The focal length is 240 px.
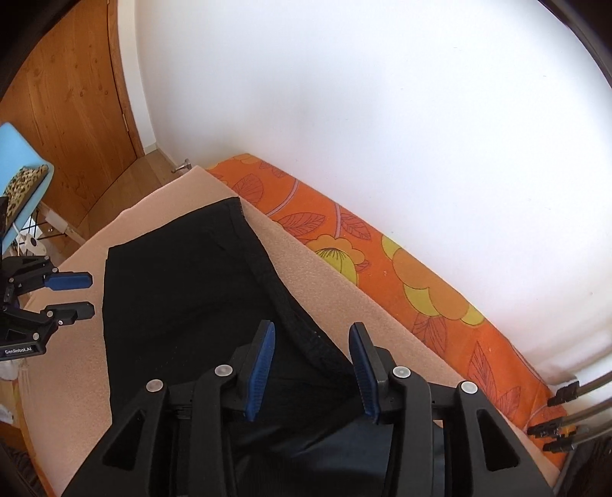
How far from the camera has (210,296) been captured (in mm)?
207

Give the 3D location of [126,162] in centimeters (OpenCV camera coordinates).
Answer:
(-112.4, -63.6, 101.4)

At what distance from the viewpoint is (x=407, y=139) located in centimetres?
17.7

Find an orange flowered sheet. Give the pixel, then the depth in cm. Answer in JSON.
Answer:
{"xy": [402, 275], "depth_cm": 24.3}

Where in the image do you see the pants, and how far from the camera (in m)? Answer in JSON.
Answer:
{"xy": [184, 306], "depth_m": 0.199}

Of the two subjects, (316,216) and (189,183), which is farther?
(189,183)

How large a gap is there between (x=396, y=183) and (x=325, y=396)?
0.207 meters

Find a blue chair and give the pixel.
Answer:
(19, 161)

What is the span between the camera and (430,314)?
0.217 metres

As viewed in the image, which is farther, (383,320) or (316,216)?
(316,216)

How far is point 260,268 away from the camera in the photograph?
9.04 inches

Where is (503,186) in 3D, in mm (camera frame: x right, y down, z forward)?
(152, -62, 131)

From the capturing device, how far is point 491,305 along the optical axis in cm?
19.9

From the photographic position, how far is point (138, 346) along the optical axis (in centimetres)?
17.0

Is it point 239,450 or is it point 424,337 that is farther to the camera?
point 424,337

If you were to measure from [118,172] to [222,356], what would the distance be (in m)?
1.484

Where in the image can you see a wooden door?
[77,96]

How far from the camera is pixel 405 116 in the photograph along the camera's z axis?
163mm

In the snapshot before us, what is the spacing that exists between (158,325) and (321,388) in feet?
0.521

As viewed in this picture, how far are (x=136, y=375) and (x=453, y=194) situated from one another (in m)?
0.328

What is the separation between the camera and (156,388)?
61 mm
